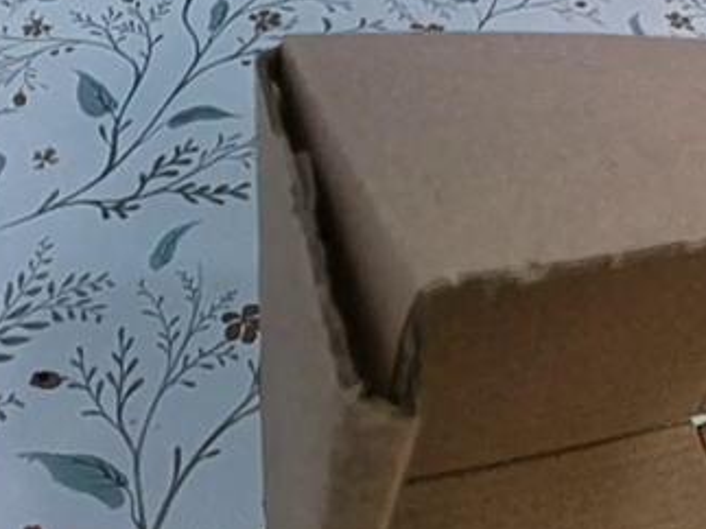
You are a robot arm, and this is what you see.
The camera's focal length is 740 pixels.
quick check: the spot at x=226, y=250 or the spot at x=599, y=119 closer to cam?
The spot at x=599, y=119.

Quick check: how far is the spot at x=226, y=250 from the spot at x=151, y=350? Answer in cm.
Roughly 4.4 centimeters.

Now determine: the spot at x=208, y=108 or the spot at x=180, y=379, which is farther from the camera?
The spot at x=208, y=108.

